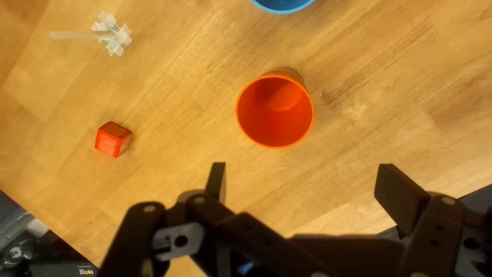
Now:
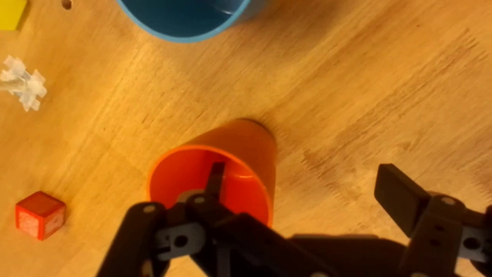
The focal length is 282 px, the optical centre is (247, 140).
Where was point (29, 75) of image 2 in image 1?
[118, 27]
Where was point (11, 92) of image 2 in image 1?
[100, 40]
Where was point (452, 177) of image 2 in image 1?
[412, 109]
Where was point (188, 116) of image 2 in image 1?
[243, 64]
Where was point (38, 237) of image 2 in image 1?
[113, 156]
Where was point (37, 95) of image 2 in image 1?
[122, 43]
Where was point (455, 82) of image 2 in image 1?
[419, 48]
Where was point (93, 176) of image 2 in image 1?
[160, 109]
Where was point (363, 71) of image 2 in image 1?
[365, 38]
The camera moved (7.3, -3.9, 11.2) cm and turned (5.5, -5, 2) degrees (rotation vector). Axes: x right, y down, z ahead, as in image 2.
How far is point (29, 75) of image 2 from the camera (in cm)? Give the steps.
Same point in image 1: (118, 27)
Lens distortion: small
Corrected for the turn = (118, 27) rotated by (-5.5, 5, -2) degrees = (147, 64)
Parallax in x = 147 - 29 = 118 px
Pixels from centre = 147 - 247 = -100 px
Depth = (focal length · move right - pixels from centre · move ahead) / parallax = (282 · 7.3 - (-100) · 11.2) / 118 = (2058.6 - (-1120)) / 118 = 3178.6 / 118 = 26.9 cm
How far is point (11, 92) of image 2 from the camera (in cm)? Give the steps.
Same point in image 1: (100, 40)
Lens distortion: small
Corrected for the turn = (100, 40) rotated by (-5.5, 5, -2) degrees = (131, 77)
Parallax in x = 131 - 11 = 120 px
Pixels from centre = 131 - 247 = -116 px
Depth = (focal length · move right - pixels from centre · move ahead) / parallax = (282 · 7.3 - (-116) · 11.2) / 120 = (2058.6 - (-1299.2)) / 120 = 3357.8 / 120 = 28.0 cm
